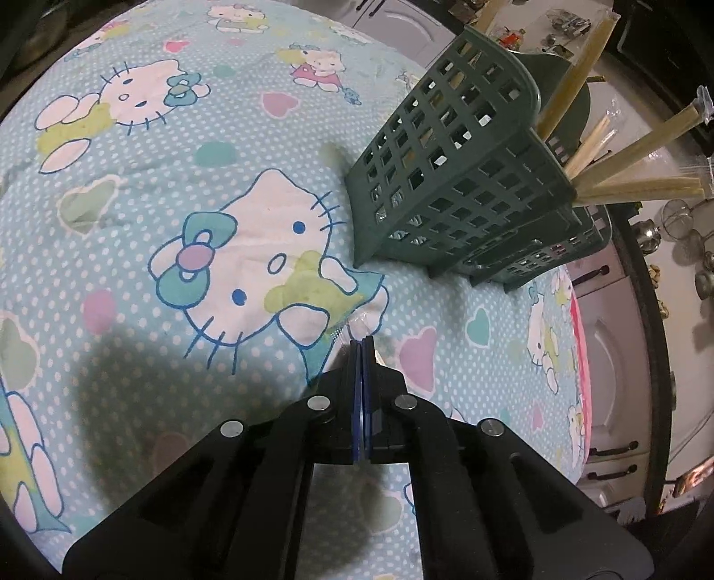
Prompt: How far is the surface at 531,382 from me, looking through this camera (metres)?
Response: approximately 0.204 metres

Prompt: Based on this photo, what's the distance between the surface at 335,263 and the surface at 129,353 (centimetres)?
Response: approximately 10.3 centimetres

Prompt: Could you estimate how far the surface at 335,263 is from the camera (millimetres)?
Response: approximately 137 millimetres

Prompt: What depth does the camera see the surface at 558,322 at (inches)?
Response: approximately 11.6 inches

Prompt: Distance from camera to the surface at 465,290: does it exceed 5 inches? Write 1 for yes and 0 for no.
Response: 1

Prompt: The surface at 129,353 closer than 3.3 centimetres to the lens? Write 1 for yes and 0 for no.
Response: 0

